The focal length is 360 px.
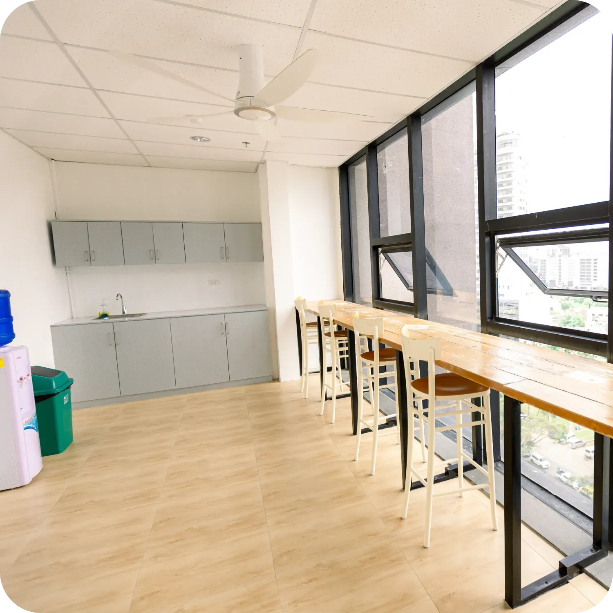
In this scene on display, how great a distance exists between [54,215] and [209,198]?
1.86m

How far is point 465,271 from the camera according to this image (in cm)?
303

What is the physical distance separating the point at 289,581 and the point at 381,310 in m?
2.86

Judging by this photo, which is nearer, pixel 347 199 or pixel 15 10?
pixel 15 10

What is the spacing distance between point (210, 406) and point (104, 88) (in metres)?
3.07

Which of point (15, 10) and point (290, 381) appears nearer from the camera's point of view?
point (15, 10)

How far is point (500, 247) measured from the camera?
2592 millimetres

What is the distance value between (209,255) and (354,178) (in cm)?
221

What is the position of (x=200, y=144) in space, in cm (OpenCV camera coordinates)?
(-113, -173, 386)

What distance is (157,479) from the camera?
8.70ft

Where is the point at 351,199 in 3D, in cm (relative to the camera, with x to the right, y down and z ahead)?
(63, -149, 500)

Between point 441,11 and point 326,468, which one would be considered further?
point 326,468

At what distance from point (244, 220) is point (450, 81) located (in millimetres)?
3121

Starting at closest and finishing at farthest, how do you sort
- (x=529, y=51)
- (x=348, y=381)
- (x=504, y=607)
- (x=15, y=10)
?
1. (x=504, y=607)
2. (x=15, y=10)
3. (x=529, y=51)
4. (x=348, y=381)

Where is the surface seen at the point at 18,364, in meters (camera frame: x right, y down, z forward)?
(-2.14, 0.43, 2.67)

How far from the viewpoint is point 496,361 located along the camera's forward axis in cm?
183

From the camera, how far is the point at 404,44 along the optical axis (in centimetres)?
223

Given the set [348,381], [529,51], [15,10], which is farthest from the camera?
[348,381]

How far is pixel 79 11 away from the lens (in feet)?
6.00

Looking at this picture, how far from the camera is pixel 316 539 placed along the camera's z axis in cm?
197

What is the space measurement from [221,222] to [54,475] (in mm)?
3149

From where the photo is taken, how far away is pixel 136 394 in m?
4.30

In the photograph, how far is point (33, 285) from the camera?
369 cm
